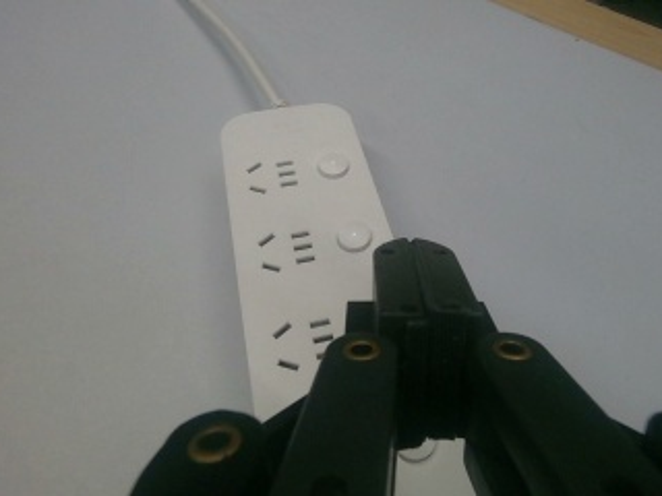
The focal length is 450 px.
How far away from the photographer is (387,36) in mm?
325

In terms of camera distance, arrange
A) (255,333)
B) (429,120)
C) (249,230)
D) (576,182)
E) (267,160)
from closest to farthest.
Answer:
(255,333), (249,230), (267,160), (576,182), (429,120)

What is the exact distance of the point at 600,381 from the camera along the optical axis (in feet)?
0.616

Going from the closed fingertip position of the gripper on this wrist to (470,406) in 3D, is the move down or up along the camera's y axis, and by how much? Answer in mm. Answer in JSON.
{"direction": "down", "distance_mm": 20}

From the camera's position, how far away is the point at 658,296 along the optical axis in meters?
0.211

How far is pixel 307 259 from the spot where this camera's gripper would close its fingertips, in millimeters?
77

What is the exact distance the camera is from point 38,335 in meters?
0.201

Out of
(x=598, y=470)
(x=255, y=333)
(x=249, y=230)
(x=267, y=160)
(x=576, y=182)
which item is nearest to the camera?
(x=598, y=470)

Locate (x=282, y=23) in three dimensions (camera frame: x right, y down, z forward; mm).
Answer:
(-35, -165, 331)

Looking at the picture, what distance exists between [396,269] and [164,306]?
15.0cm

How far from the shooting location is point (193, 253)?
224 mm

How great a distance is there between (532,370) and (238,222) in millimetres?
152

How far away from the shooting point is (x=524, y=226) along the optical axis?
233 millimetres

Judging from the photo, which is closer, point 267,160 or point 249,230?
point 249,230

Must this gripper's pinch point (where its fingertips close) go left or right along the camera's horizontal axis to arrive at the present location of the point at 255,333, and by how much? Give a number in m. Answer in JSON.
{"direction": "left", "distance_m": 0.044}

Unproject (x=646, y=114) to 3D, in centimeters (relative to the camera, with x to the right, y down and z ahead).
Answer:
(21.0, -8.9, 28.4)

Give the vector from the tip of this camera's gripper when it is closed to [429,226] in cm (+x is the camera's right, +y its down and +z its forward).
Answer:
(3.5, -1.8, 12.1)

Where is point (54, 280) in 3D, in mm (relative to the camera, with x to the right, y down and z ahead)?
(-127, 15, 216)

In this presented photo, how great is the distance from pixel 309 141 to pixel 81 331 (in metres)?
0.133

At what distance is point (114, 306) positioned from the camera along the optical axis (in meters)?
0.209

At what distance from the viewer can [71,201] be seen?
24.1cm

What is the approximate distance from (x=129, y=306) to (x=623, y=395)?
22.1 cm

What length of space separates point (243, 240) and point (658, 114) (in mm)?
286

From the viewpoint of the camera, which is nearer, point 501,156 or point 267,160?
point 267,160

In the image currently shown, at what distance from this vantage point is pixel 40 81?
292mm

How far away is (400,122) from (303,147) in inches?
3.33

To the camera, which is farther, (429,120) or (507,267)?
(429,120)
